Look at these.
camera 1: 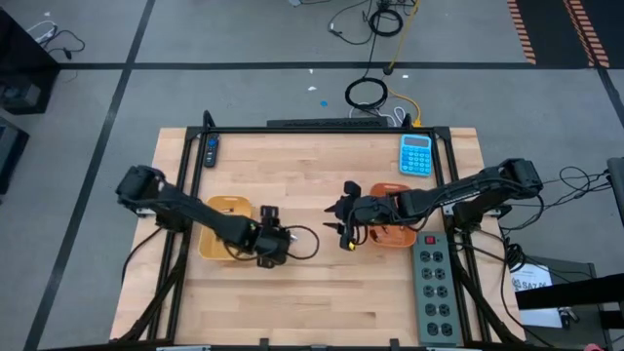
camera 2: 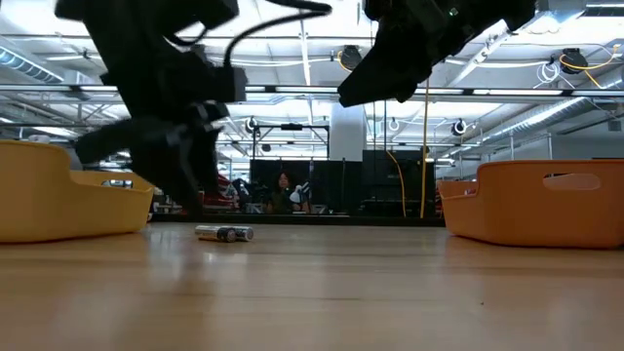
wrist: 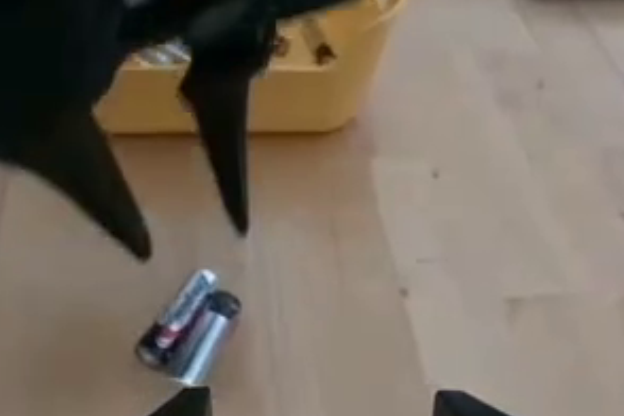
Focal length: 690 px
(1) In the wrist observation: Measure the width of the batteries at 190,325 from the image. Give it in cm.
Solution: 2.9 cm
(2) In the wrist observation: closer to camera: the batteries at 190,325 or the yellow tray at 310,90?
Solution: the batteries
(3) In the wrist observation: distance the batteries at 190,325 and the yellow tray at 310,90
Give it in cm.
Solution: 14.0 cm
